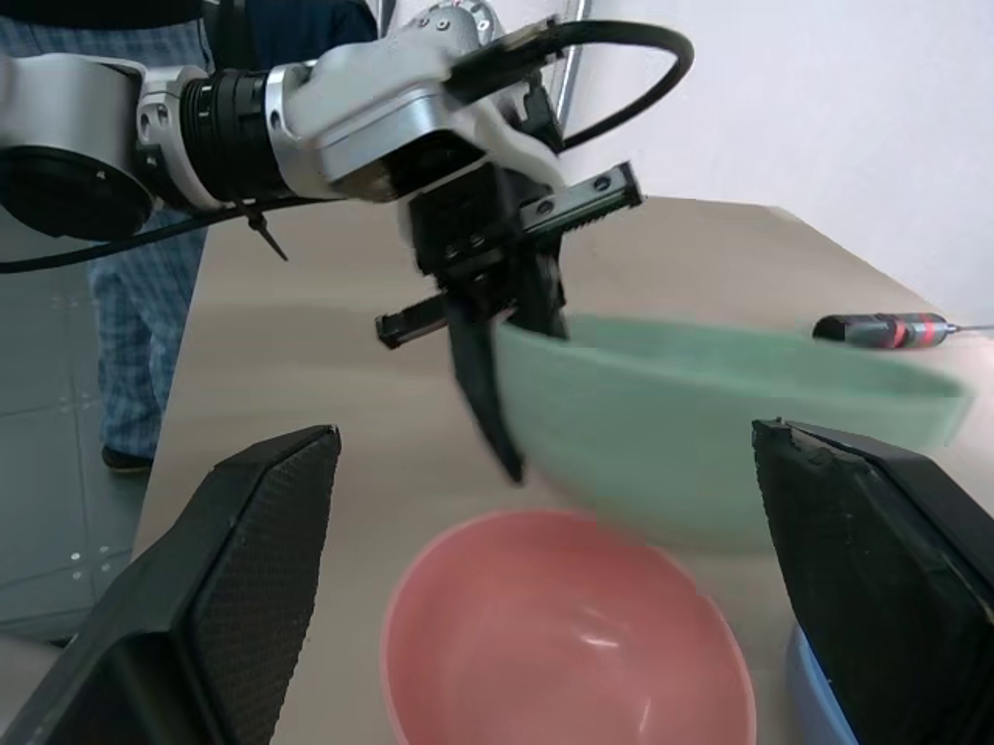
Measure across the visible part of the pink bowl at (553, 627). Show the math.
Physical size ≈ 14.1 cm
Edge pixels: (385, 627), (727, 627)
Size in pixels = 727 − 385 = 342 px
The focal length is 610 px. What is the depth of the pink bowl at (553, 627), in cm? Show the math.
Distance = focal length × physical size / size in pixels = 610 × 14.1 / 342 = 25.1 cm
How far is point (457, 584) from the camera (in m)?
0.27
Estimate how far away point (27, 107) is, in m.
0.25
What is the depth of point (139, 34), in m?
0.72
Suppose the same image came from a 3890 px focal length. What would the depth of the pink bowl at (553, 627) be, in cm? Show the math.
Distance = focal length × physical size / size in pixels = 3890 × 14.1 / 342 = 160.4 cm
